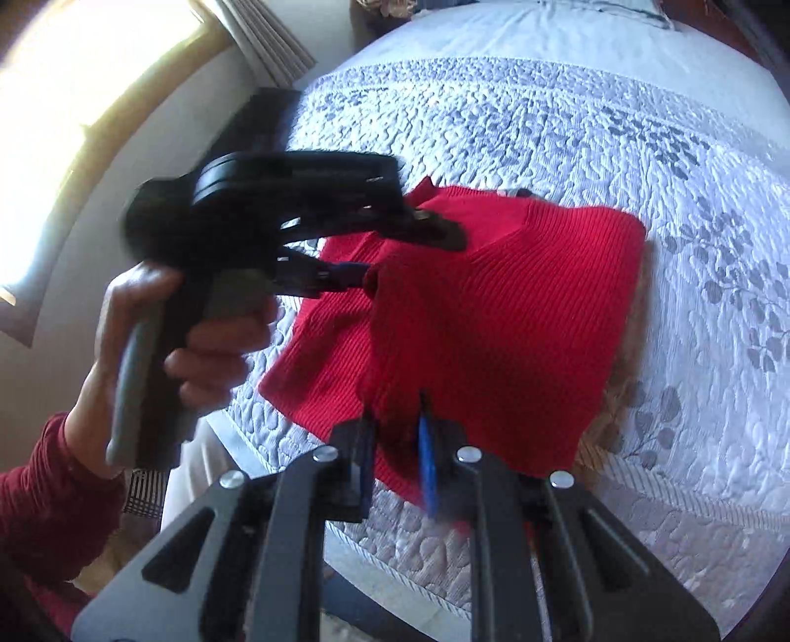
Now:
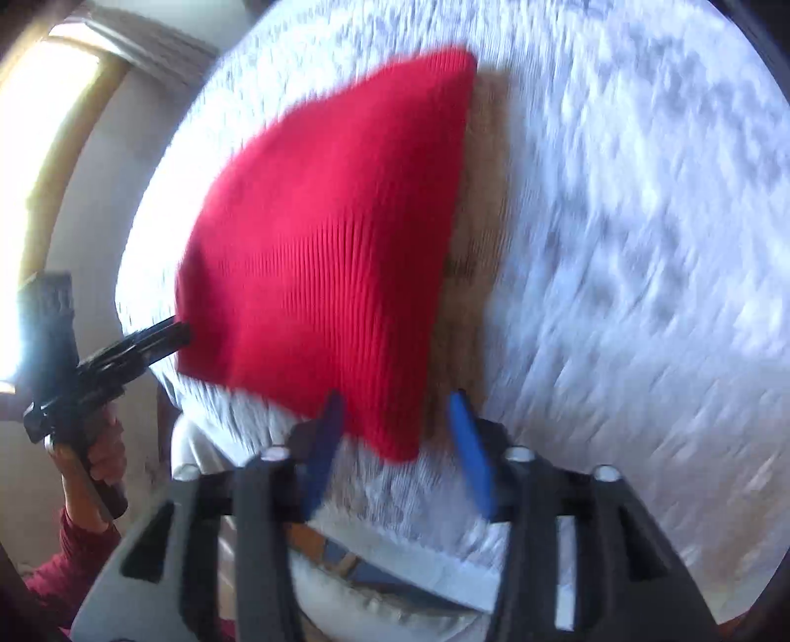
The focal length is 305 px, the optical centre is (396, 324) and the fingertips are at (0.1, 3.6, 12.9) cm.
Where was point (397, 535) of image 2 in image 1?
[409, 580]
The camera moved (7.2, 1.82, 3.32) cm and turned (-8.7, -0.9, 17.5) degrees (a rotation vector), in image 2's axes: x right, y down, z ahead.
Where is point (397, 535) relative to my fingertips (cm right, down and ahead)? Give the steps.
Match in image 1: (409, 580)
Lens distortion: too large to triangulate
Depth ≈ 17.8 cm
Right of the camera ≈ 0.1 cm
Down from the camera ≈ 14.8 cm
From the fingertips = (right, down, depth) − fingertips = (0.1, 14.8, 17.8) − (0.1, 3.6, 12.9) = (0.0, 11.2, 4.9) cm
If I closed now, would that point be between the fingertips? no
